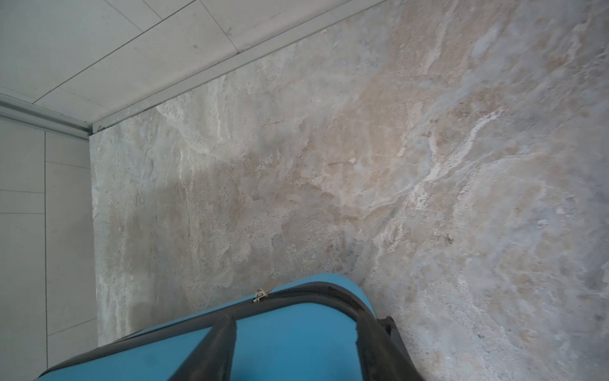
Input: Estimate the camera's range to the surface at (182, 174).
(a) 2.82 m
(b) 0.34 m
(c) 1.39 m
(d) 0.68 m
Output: (b) 0.34 m
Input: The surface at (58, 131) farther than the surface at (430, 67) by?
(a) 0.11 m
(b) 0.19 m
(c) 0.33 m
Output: (b) 0.19 m
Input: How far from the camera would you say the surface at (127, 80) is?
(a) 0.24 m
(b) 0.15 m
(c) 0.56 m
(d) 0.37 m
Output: (d) 0.37 m
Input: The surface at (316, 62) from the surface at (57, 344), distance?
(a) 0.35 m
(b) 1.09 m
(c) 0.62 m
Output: (c) 0.62 m
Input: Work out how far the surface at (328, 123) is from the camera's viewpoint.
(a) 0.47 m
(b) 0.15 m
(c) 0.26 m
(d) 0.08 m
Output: (c) 0.26 m
